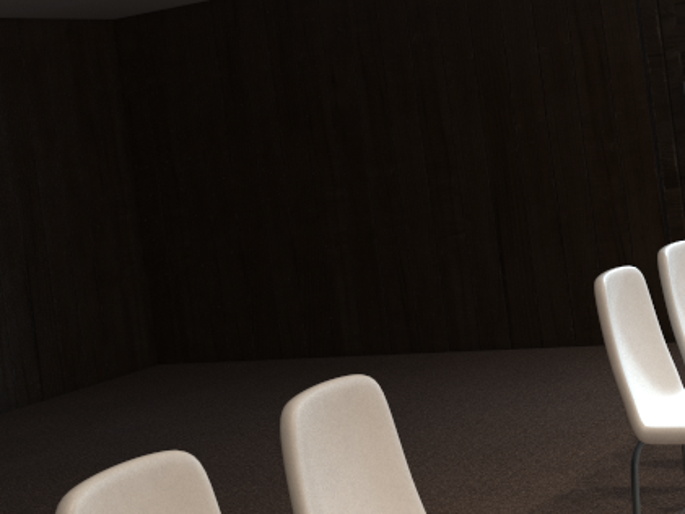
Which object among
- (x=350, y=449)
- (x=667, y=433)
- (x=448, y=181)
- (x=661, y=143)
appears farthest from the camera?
(x=448, y=181)

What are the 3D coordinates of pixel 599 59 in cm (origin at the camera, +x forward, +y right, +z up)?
(818, 150, 115)

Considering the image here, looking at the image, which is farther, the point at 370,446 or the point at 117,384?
the point at 117,384

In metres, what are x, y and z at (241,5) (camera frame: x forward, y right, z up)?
(9.46, -0.67, 1.68)

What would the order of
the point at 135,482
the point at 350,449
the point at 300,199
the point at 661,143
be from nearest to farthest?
the point at 135,482 → the point at 350,449 → the point at 661,143 → the point at 300,199

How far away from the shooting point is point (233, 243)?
976 centimetres

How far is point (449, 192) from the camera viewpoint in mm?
8825

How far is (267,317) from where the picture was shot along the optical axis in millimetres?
9690

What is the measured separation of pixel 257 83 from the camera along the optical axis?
947 centimetres

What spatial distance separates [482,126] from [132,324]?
2.98m

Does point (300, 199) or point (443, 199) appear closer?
point (443, 199)

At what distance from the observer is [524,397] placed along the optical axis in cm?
717

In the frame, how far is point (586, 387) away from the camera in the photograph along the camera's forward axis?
7202mm

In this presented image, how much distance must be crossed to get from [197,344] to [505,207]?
2598 millimetres

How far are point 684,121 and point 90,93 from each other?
4112mm

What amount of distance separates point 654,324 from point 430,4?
4726 mm

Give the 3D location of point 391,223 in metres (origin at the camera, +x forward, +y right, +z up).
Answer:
(9.08, 0.31, 0.22)

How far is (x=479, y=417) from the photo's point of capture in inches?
270

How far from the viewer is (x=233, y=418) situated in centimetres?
772

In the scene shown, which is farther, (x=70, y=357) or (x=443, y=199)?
(x=70, y=357)

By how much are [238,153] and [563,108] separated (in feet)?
7.87

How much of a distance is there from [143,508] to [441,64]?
21.6 ft

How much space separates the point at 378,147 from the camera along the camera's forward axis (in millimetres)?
9048
